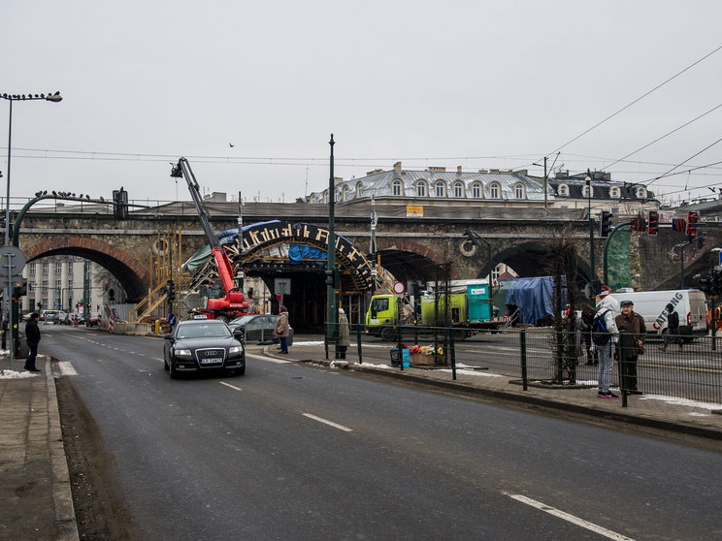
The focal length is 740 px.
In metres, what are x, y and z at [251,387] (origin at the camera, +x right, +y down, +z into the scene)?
(-2.25, 2.41, 15.30)

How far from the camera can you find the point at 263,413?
457 inches

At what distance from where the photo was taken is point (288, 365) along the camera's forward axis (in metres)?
21.6

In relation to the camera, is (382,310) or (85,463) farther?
(382,310)

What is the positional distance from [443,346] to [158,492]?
1198 centimetres

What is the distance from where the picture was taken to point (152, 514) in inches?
242

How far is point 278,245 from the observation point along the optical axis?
134ft

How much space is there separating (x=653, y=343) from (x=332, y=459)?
229 inches

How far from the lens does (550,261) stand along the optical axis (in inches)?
607

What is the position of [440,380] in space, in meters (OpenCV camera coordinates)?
(1.65, 2.30, 15.56)

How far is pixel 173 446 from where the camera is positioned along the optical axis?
29.7ft

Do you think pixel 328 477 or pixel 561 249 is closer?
pixel 328 477

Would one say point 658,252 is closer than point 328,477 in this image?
No

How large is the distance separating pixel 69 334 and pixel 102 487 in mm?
50949

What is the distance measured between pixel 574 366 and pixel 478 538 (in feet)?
29.2

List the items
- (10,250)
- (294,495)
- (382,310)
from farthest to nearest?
(382,310) → (10,250) → (294,495)

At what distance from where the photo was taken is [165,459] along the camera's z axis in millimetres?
8326

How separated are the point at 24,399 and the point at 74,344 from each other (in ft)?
80.6

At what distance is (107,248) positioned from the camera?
4728 cm

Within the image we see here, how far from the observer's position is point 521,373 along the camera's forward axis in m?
14.1

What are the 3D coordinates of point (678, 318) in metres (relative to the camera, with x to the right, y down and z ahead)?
(13.34, 2.02, 31.49)

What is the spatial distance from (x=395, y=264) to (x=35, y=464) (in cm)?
5228

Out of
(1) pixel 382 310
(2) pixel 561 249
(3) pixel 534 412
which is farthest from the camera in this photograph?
(1) pixel 382 310
